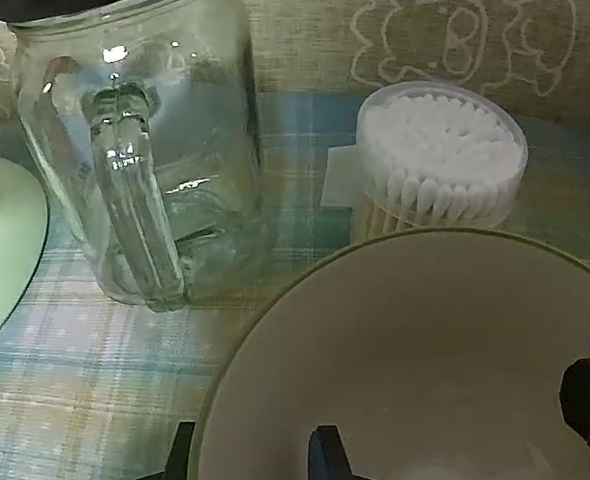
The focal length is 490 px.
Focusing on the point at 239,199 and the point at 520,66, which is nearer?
the point at 239,199

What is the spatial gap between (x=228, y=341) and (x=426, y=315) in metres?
0.083

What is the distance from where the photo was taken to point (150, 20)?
109 millimetres

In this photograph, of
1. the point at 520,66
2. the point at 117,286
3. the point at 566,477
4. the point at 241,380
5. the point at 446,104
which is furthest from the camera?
the point at 520,66

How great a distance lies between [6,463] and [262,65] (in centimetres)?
23.4

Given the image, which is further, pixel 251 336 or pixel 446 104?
pixel 446 104

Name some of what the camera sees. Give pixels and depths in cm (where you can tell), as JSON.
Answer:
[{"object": "bowl", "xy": [409, 353], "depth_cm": 13.6}, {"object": "glass jar mug", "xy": [129, 138]}]

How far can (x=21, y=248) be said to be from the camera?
0.687 ft

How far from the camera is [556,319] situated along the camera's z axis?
0.124m

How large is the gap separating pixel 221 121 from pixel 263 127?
0.129 metres

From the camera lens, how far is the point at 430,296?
13.2 centimetres

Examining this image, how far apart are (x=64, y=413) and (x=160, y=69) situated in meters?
0.132

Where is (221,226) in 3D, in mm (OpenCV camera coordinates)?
(-25, -5, 163)

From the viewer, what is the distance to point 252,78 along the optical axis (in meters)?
0.140

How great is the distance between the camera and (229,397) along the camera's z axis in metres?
0.101

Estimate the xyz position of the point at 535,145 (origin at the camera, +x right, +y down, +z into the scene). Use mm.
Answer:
(139, -58, 255)

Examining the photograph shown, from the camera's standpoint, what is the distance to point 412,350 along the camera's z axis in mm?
137

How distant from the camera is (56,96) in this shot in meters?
0.115
